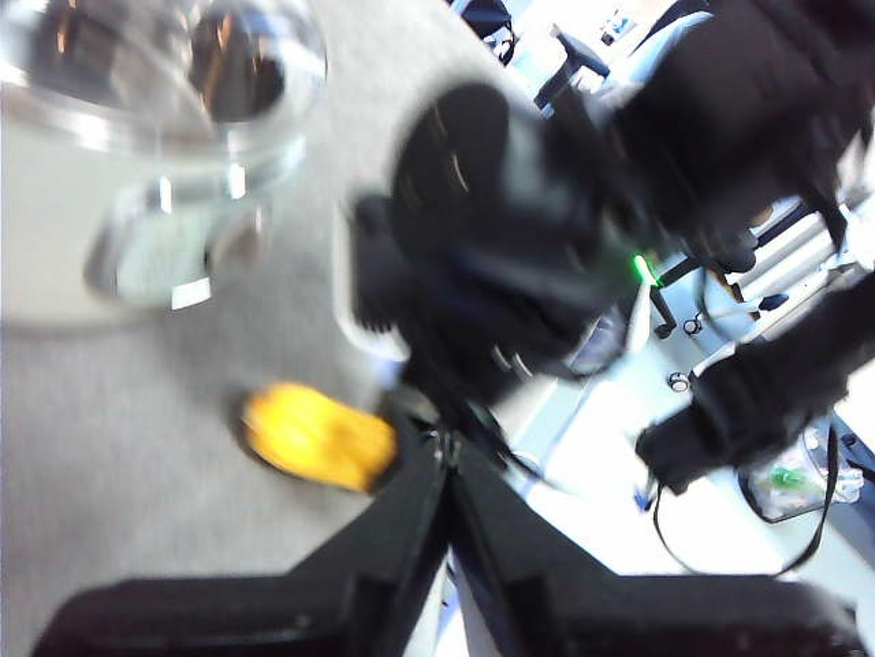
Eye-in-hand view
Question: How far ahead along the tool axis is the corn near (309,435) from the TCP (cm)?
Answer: About 17.4 cm, forward only.

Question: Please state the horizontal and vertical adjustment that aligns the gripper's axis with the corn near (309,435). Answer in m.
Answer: Go 0.072 m to the left and 0.092 m down.

